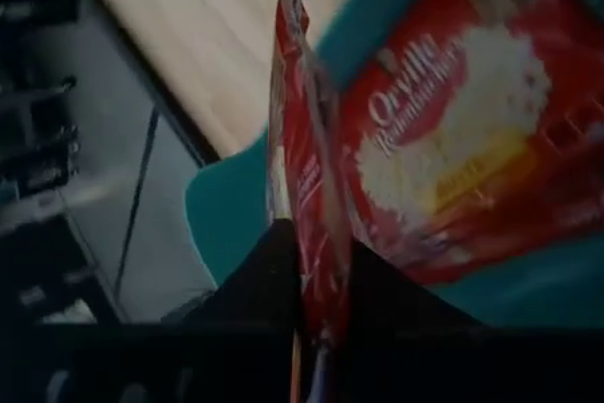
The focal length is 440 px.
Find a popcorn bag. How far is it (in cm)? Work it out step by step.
Location: (504, 94)
Edge pixels: (386, 44), (596, 227)
Apparent size = √((596 − 386)² + (227 − 44)²) = 279 px
Physical size ≈ 12.0 cm
Depth = focal length × physical size ÷ apparent size = 440 × 12.0 ÷ 279 = 18.9 cm
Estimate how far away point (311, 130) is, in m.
0.089
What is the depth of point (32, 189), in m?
3.760
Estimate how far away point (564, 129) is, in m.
0.161
